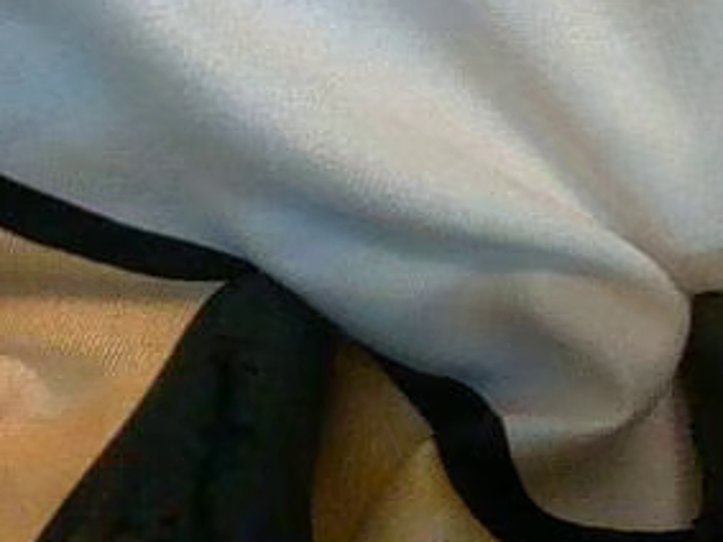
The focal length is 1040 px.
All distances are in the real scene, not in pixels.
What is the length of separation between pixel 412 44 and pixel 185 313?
0.109 feet

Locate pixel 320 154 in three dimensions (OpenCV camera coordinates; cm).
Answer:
(-0.3, -0.9, 7.7)

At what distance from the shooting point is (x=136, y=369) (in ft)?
0.316

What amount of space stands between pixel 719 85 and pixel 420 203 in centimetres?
2.7

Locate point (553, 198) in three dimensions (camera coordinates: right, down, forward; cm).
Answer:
(1.5, -0.6, 8.3)

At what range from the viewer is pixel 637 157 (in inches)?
3.30

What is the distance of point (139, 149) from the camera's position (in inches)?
3.27

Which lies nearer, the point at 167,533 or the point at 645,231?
the point at 167,533

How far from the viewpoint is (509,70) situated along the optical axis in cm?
8.0

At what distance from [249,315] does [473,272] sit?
19 mm

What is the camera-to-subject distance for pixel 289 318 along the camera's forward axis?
8.7 cm

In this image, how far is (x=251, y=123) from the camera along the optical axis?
0.253ft

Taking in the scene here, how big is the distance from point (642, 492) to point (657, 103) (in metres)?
0.034

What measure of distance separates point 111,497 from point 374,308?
28mm

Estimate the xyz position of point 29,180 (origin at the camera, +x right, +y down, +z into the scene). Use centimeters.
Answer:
(-2.8, -0.8, 8.9)

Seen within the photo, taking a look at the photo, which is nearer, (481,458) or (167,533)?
(167,533)

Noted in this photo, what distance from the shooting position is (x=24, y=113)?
0.273 ft

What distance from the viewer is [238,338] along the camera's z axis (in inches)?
3.27

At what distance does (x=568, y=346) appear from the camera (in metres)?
0.085
